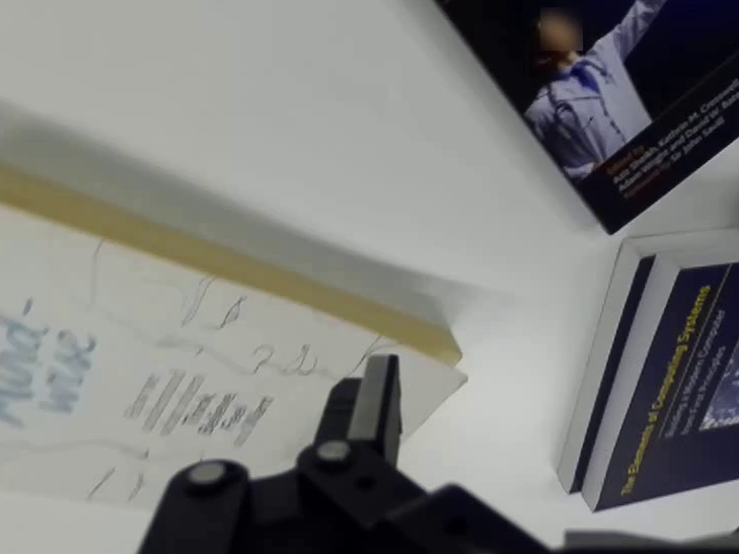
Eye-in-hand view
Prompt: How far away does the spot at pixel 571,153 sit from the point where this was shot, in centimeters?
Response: 31.8 centimeters

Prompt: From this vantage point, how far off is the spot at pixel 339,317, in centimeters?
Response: 33.0 centimeters

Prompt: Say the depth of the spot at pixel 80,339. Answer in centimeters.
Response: 30.8 centimeters

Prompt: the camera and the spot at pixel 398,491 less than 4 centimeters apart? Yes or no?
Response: No

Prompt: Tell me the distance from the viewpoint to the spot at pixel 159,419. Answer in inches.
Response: 13.5 inches

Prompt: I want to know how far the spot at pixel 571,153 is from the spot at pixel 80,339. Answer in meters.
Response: 0.232 meters

